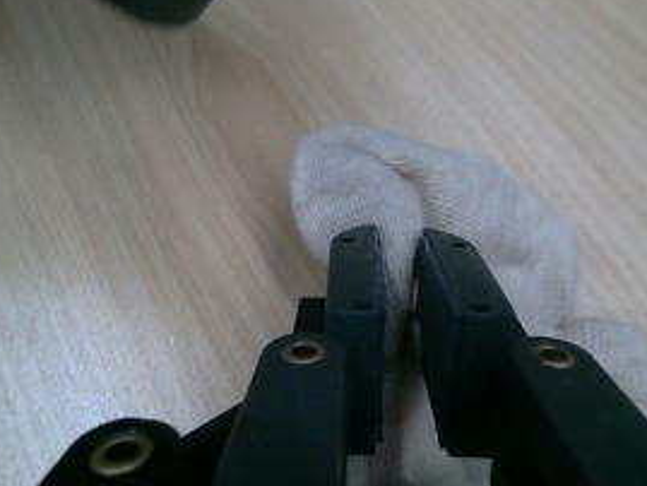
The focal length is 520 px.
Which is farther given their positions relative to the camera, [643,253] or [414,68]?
[414,68]

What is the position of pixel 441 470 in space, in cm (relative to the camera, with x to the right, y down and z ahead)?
(2.1, 4.0, 8.9)

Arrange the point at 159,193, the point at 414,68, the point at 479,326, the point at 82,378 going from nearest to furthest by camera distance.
1. the point at 479,326
2. the point at 82,378
3. the point at 159,193
4. the point at 414,68

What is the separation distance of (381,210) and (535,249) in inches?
1.34

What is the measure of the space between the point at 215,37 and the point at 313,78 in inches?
1.41

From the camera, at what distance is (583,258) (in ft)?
0.437

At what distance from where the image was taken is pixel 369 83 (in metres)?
0.162

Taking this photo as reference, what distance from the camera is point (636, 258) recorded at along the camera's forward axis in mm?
134

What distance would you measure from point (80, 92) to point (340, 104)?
0.250 feet

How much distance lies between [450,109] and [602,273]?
65 millimetres

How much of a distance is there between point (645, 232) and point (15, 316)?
16.1cm

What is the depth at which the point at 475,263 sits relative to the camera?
0.285 feet

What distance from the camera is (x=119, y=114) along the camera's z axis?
0.154 m

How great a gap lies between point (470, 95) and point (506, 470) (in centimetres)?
12.1

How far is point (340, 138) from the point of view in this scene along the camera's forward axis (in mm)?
122

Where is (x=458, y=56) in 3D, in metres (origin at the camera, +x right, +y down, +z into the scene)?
(0.044, -0.061, 0.169)

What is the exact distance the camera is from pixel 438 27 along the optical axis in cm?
17.5

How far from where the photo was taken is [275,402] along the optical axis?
0.194 feet

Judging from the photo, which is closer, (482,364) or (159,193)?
(482,364)

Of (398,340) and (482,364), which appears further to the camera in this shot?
(398,340)

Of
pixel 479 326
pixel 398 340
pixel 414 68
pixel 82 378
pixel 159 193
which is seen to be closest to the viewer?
pixel 479 326

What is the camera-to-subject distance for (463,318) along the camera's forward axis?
0.072 metres

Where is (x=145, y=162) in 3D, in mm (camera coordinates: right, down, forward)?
(-48, -22, 146)
